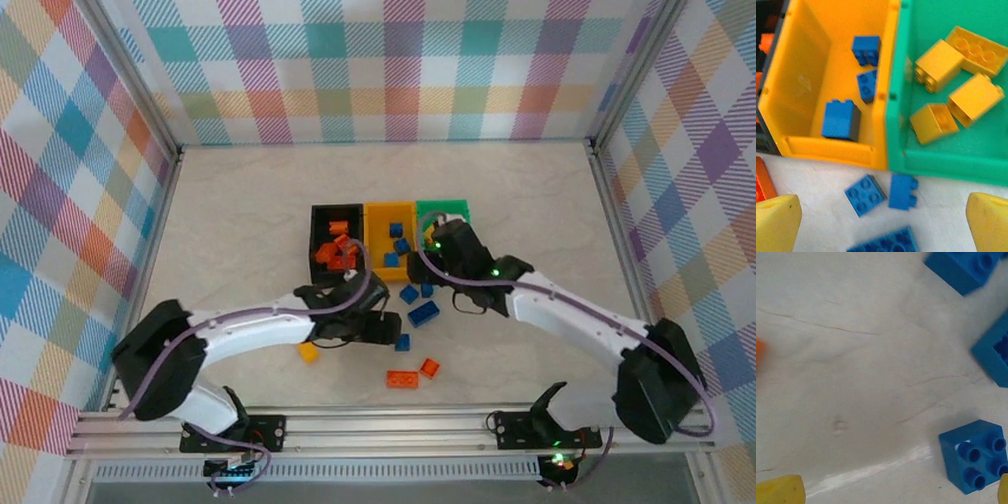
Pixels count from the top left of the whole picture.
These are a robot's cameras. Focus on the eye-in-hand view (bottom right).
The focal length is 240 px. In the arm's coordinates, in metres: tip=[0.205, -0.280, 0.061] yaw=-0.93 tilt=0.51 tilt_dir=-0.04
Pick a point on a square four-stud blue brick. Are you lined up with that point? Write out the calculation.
Square four-stud blue brick: at (975, 457)
Spot straight below the gripper: (875, 455)
Gap right in the picture: about 0.049 m
Gap up in the picture: about 0.000 m
Picture right, in the arm's axes = (cos(yaw), sin(yaw)) = (cos(-0.93), sin(-0.93)) = (0.598, -0.802)
Picture up, in the arm's axes = (-sin(yaw), cos(yaw)) = (0.802, 0.598)
Move = gap right * picture right + gap up * picture up = 0.049 * (0.598, -0.802) + 0.000 * (0.802, 0.598) = (0.029, -0.039) m
New position = tip + move = (0.205, -0.280) + (0.029, -0.039) = (0.234, -0.319) m
Length of the move = sqrt(0.029^2 + (-0.039)^2) = 0.049 m
Lined up (within 0.02 m)? 0.049 >= 0.02, so no
